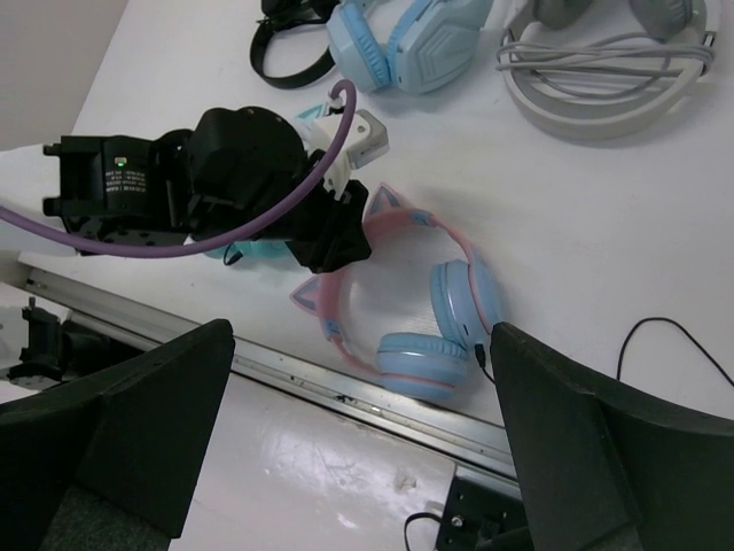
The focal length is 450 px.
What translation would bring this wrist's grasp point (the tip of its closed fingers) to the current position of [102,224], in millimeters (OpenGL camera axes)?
(-175, 51, -146)

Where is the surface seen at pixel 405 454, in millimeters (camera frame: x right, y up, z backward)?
(28, -181, -447)

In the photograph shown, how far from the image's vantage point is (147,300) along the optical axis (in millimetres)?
634

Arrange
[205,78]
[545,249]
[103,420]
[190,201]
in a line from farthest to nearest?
[205,78] > [545,249] > [190,201] > [103,420]

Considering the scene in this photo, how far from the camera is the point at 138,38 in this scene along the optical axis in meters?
0.799

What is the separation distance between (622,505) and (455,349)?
0.339 meters

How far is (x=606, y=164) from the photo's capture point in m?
0.450

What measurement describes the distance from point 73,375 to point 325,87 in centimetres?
49.8

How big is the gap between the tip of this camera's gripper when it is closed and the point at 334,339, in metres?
0.330

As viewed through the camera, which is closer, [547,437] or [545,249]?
[547,437]

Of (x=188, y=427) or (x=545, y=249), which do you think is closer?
(x=188, y=427)

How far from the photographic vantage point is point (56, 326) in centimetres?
53.6

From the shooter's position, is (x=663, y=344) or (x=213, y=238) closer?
(x=213, y=238)

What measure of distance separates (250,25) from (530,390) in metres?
0.756

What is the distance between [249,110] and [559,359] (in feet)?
0.900

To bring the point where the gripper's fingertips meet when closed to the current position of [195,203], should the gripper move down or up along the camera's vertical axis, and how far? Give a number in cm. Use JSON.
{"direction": "up", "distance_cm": 6.6}

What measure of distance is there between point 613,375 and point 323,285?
0.985 feet

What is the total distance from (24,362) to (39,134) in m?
0.471

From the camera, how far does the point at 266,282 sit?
0.566 meters

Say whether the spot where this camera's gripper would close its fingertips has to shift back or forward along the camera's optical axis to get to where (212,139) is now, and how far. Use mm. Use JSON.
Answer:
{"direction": "forward", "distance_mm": 136}

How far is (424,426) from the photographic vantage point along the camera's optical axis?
45.2cm

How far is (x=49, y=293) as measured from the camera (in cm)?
72.6

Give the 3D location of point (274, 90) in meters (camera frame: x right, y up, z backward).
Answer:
(-0.147, 0.261, -0.644)

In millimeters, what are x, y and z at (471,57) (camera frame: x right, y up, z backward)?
(111, 250, -523)

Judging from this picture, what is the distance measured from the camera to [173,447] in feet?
0.348

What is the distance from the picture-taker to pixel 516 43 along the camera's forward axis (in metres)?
0.462

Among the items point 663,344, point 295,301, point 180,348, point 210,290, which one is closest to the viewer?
point 180,348
